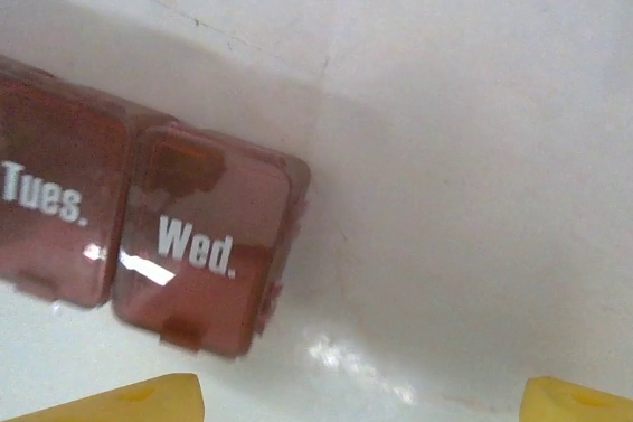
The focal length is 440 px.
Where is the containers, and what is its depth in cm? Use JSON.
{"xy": [202, 252], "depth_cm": 7.7}
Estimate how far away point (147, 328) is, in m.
0.083
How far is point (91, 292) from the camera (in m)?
0.082
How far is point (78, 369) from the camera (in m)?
0.113
